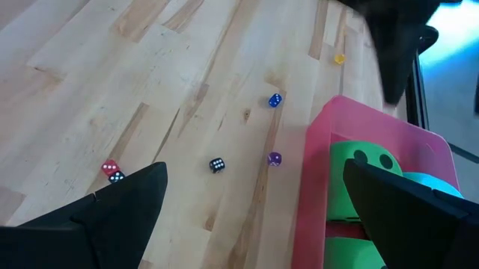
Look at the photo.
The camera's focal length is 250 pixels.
Operator: What's the lateral misalignment of the red die at (x=110, y=167) relative to the jaws? No need to be exact.
Robot: Left: 6 inches
Operator: How much left-right adjustment before the fingers are lined up with the pink tray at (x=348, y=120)? No need to be exact.
Robot: Right: 6 inches
Operator: Depth reading at the purple die at (x=275, y=159)? No need to be exact.
Robot: 12 inches
Operator: aim check on the black die at (x=217, y=164), tolerance 2 inches
Robot: No
Operator: Looking at the gripper, is the purple die at (x=275, y=159) off to its left or its right?
Robot: Right
Operator: The black die at (x=217, y=164) — how far ahead of the fingertips along the approach axis? No need to be exact.
Robot: 6 inches
Operator: I want to know how far the red die at (x=110, y=167) is from the camera. No need to be exact.
Robot: 10 inches
